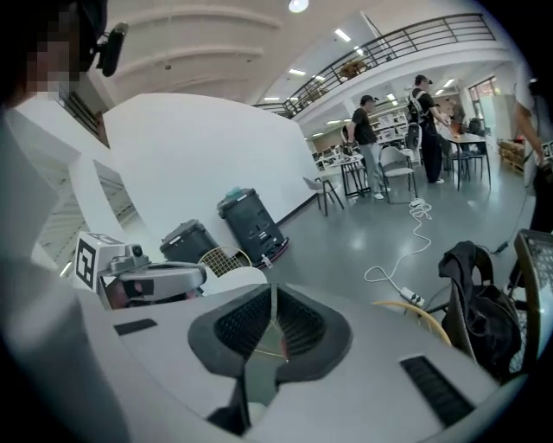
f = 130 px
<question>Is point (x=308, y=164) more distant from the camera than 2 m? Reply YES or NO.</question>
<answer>YES</answer>
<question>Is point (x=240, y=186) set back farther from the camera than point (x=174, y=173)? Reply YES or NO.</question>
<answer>YES</answer>
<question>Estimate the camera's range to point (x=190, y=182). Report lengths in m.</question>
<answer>1.96 m</answer>
